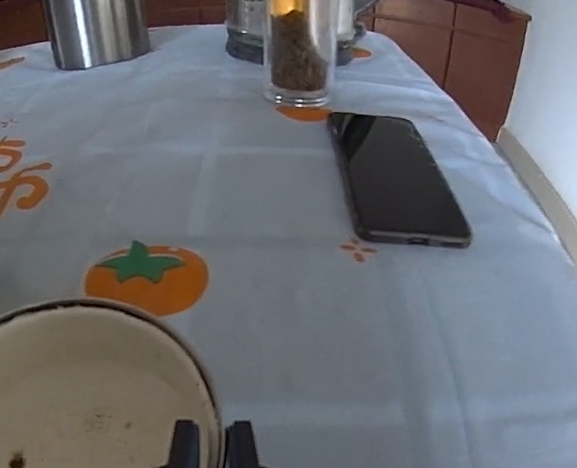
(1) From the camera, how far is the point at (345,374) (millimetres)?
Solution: 185 millimetres
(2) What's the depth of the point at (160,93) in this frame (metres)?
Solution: 0.423 metres
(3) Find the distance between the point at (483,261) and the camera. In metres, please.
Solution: 0.254 metres
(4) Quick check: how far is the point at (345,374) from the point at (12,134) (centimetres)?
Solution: 36.6 centimetres
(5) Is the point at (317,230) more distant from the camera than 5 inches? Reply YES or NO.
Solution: YES
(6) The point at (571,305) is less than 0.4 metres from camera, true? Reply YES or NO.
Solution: YES
